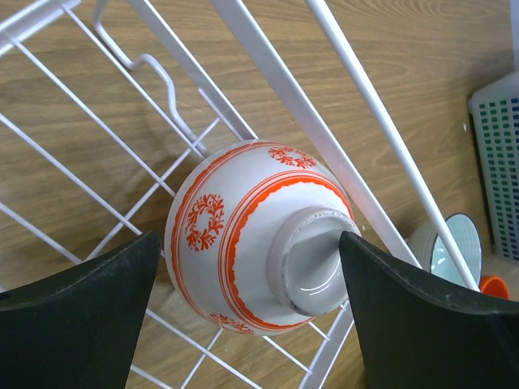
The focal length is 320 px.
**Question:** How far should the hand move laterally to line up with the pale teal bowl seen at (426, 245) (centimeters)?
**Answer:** 16.5 cm right

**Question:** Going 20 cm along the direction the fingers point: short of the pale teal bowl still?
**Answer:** no

